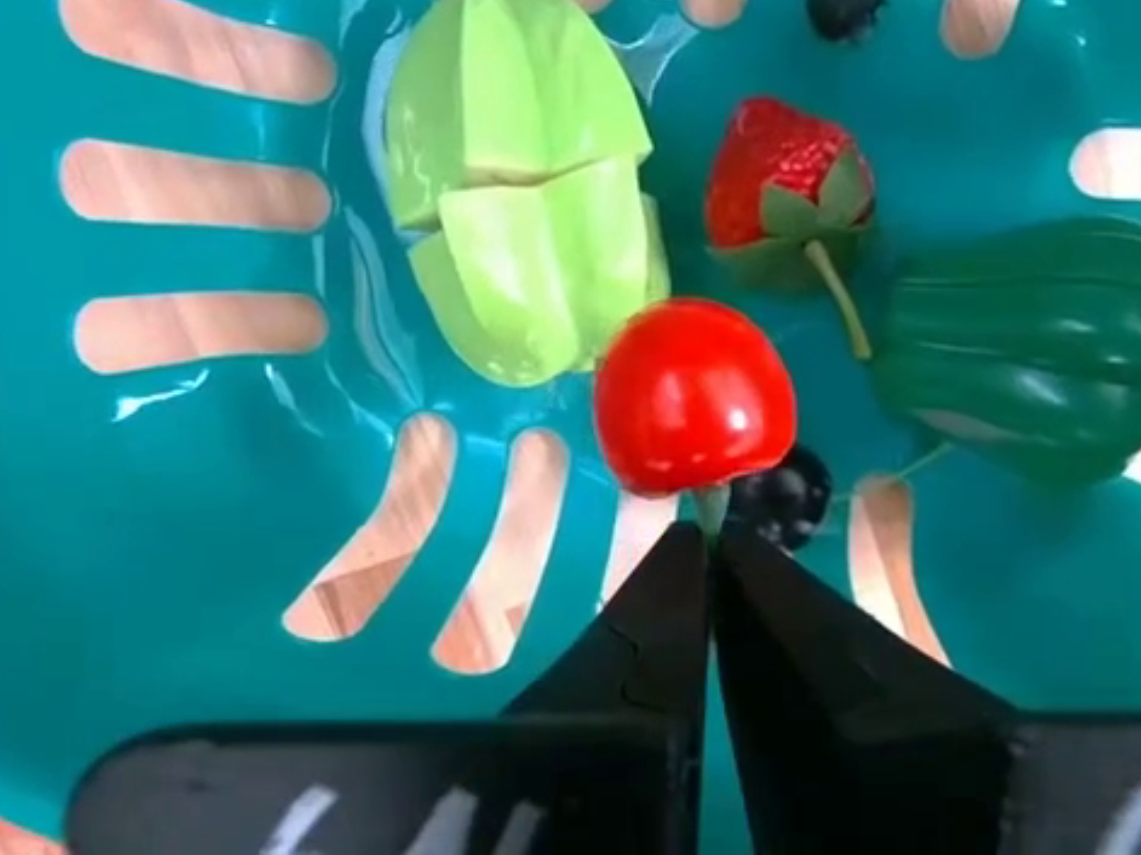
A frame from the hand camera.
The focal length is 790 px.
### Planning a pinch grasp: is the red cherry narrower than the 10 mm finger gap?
no

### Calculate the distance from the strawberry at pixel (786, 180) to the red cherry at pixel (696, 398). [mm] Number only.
55

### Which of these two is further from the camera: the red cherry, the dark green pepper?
dark green pepper

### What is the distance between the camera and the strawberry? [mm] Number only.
134

